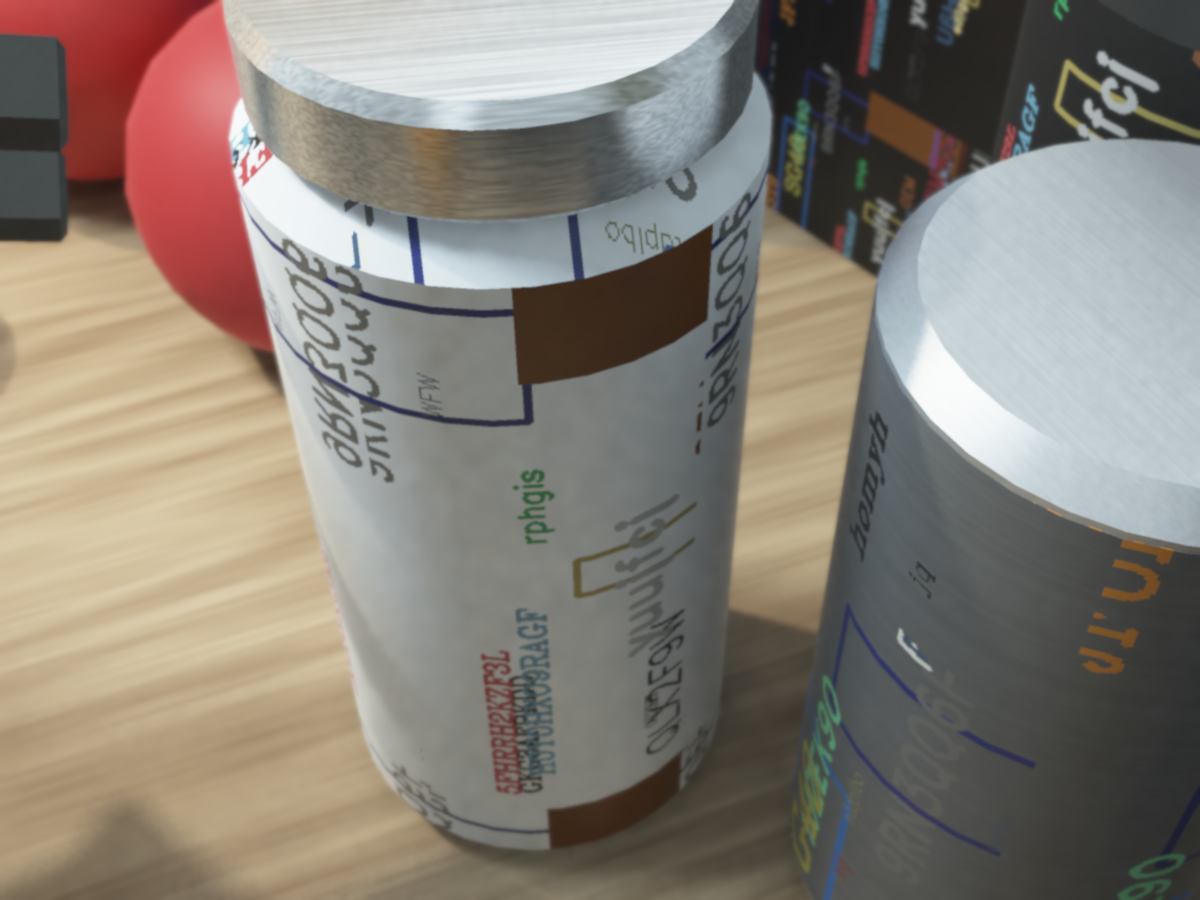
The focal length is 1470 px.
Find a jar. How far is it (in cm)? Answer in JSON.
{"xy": [515, 376], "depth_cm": 16.4}
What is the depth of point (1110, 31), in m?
0.196
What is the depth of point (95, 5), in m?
0.326
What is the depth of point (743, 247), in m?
0.173
